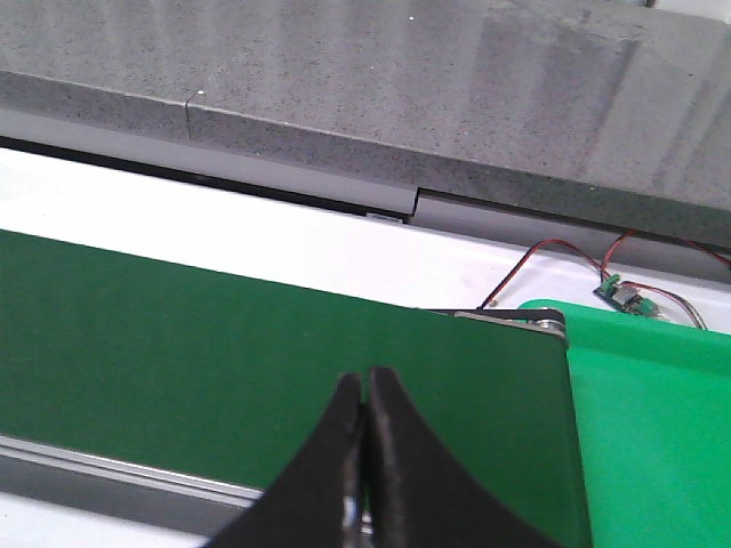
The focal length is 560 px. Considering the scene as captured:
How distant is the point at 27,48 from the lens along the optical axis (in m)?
0.576

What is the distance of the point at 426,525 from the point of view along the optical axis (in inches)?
2.47

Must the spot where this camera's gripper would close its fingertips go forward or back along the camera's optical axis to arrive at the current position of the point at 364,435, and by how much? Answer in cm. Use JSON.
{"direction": "back", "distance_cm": 2.9}

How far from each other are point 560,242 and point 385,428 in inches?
20.04

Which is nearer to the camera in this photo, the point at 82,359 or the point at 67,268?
the point at 82,359

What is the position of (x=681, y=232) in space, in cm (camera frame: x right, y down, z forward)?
(28.9, -2.6, 51.4)

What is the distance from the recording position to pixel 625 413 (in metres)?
0.426

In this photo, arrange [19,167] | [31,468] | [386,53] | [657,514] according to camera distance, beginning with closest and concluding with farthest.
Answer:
[31,468] → [657,514] → [19,167] → [386,53]

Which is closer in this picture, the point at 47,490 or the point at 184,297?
the point at 47,490

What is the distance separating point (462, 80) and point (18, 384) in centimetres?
52.5

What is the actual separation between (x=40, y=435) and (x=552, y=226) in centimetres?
45.9

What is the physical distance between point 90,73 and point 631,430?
0.569 m

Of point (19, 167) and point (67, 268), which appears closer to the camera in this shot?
point (67, 268)

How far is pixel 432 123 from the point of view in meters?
0.554

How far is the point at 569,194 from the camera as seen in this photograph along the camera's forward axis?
1.676 feet

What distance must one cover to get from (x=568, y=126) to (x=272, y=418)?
43.8 cm

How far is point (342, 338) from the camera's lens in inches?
14.41

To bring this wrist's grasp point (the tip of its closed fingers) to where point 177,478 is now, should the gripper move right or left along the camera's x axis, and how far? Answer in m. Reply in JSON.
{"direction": "left", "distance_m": 0.097}

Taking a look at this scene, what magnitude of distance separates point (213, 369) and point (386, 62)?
453 millimetres

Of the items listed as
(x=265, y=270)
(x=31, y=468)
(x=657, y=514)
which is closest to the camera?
(x=31, y=468)

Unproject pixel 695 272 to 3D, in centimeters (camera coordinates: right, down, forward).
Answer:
(33.2, 1.2, 56.5)

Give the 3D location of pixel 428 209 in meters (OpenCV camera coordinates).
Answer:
(0.068, -0.052, 0.572)

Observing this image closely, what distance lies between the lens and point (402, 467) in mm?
76

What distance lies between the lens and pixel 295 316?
375mm

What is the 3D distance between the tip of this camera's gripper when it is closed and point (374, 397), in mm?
21

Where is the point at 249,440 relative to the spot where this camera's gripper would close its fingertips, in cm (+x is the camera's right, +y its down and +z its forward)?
(-6.4, 6.5, 19.0)

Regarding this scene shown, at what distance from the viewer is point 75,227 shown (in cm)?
52.4
